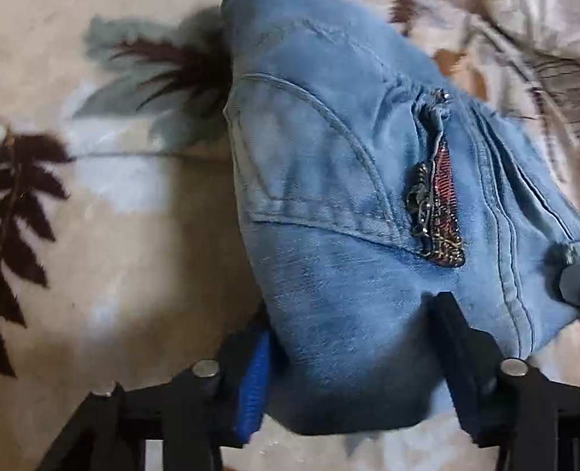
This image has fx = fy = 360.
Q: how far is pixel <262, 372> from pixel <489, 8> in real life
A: 76.3 cm
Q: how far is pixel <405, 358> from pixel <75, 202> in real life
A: 14.5 cm
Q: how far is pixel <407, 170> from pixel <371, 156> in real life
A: 1.7 cm
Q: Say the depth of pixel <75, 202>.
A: Depth: 13.7 cm.
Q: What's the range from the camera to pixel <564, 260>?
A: Its depth is about 13.0 cm.
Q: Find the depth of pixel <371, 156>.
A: About 11.9 cm from the camera.
